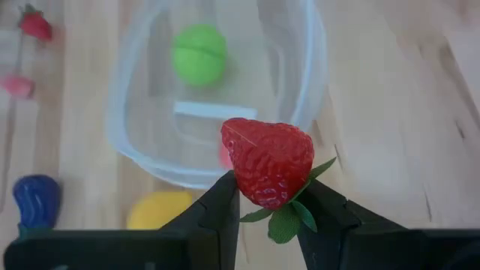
**Question:** the green ball broader than 7.8 centimetres
**Answer:** Nope

**Question:** Determine the physical width of the red strawberry @ (271,147). (in centimeters)
**Answer:** 2.9 centimetres

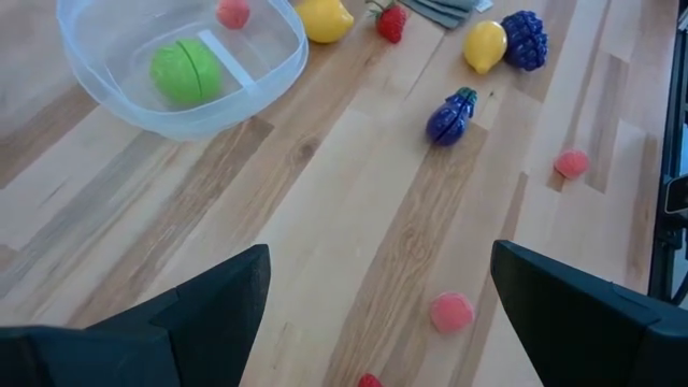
**Question:** the small pink toy @ (453,315) broader than 6.5 centimetres
**Answer:** Nope

**Question:** Determine the physical width of the purple toy eggplant @ (447,122). (in centimeters)
**Answer:** 3.0 centimetres

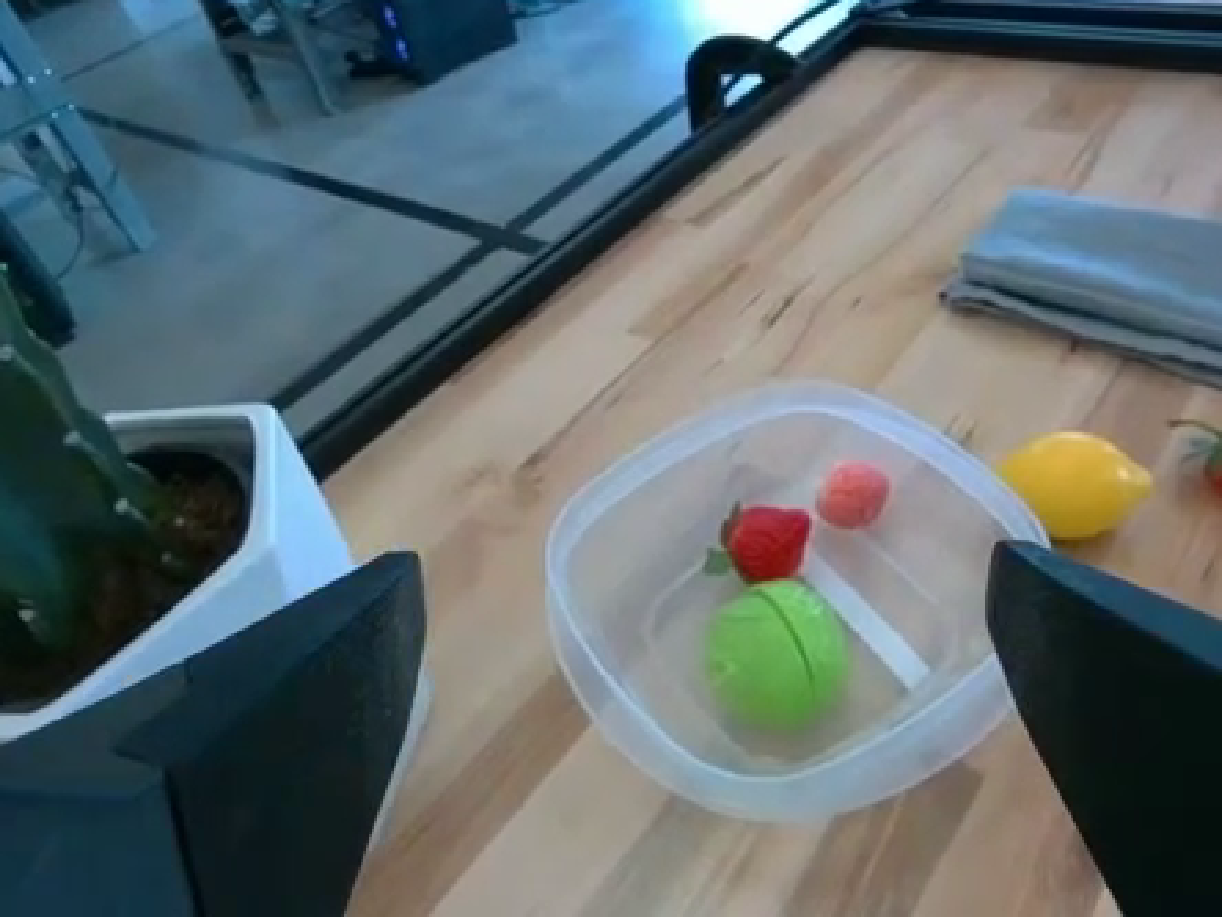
**Question:** the green toy fruit @ (780,645) broader than 7.1 centimetres
**Answer:** Nope

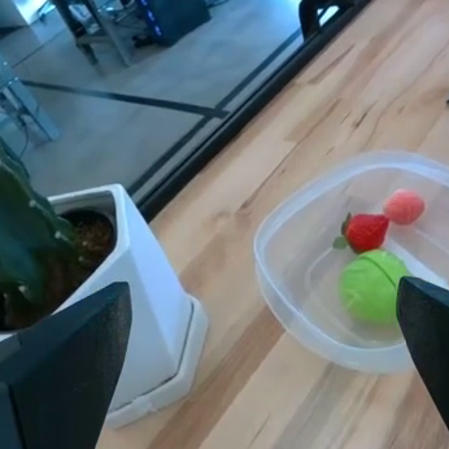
**Question:** the small red strawberry broader than 2 centimetres
**Answer:** Yep

